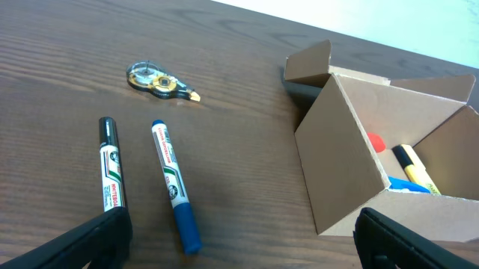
Only counting the approach direction, the box seen at <413, 110> is forward of the fingertip plane by 21.1 cm.
The side of the gripper that the box seen at <413, 110> is on is the right.
With the gripper as reference, the blue marker seen at <175, 185> sits to the left.
